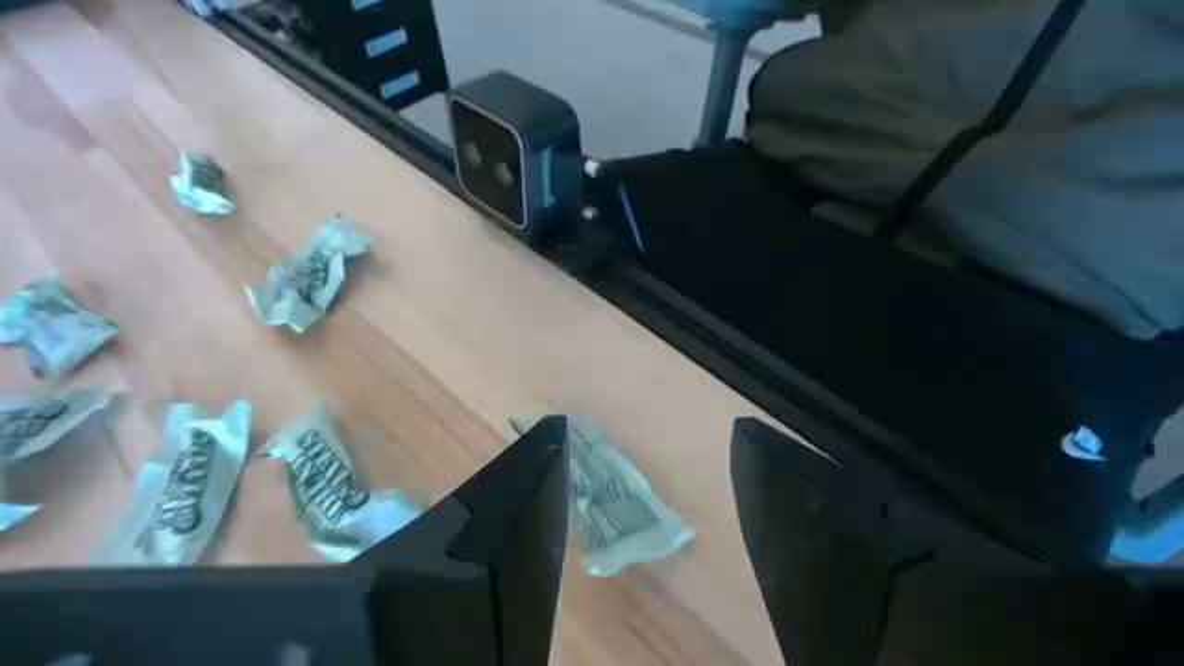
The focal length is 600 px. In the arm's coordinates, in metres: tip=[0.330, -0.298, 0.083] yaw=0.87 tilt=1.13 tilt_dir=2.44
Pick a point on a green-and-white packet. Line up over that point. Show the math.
Green-and-white packet: pixel (631, 530)
Going straight down, the gripper lands at: (641, 588)
Gap right in the image ≈ -0.002 m
Gap up in the image ≈ 0.014 m
Image right, in the arm's axes = (cos(yaw), sin(yaw)) = (cos(0.87), sin(0.87)) = (0.645, 0.764)
Image up, in the arm's axes = (-sin(yaw), cos(yaw)) = (-0.764, 0.645)
Move = gap right × image right + gap up × image up = -0.002 × (0.645, 0.764) + 0.014 × (-0.764, 0.645) = (-0.012, 0.008) m
Target = tip + move = (0.330, -0.298) + (-0.012, 0.008) = (0.318, -0.290) m
Length of the move = √((-0.012)² + 0.008²) = 0.014 m
Lined up to begin with (within 0.02 m)? 0.014 < 0.02, so yes
